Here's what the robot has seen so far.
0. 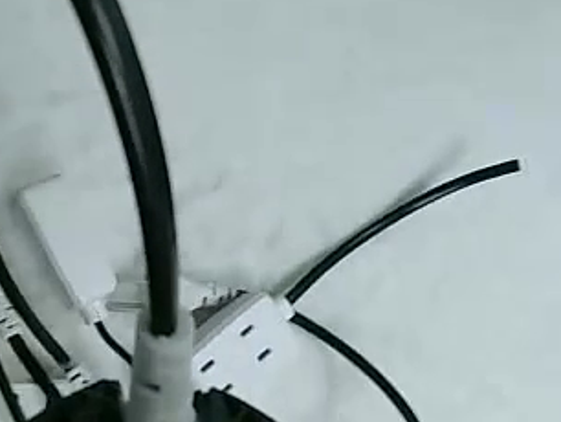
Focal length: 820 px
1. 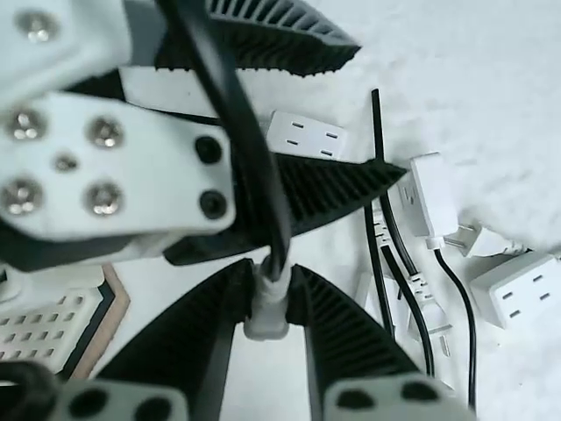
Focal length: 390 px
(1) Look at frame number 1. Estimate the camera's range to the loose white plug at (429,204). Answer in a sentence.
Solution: Relative to the camera, the loose white plug at (429,204) sits at a depth of 22.4 centimetres.
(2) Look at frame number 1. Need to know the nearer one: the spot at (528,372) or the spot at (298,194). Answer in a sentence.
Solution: Between the spot at (528,372) and the spot at (298,194), the lens is nearest to the spot at (298,194).
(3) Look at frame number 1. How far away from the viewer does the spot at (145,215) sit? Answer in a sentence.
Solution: The spot at (145,215) lies at roughly 7.5 centimetres from the camera.
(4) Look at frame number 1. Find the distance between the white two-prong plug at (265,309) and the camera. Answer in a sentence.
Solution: The distance from the camera to the white two-prong plug at (265,309) is 12.2 centimetres.
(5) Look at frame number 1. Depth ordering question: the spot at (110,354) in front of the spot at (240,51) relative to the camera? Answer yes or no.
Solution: no
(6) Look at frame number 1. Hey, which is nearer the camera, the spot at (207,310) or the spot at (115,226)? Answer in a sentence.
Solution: The nearer to the camera, of the spot at (207,310) and the spot at (115,226), is the spot at (115,226).
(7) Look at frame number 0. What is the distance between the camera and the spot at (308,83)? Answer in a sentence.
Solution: The range from the camera to the spot at (308,83) is 37.5 centimetres.
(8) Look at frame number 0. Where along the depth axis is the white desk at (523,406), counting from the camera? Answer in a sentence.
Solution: Looking through the camera, the white desk at (523,406) is about 36.2 centimetres away.
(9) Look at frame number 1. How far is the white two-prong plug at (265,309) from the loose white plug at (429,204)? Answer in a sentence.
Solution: The direct distance between the white two-prong plug at (265,309) and the loose white plug at (429,204) works out to 13.7 centimetres.
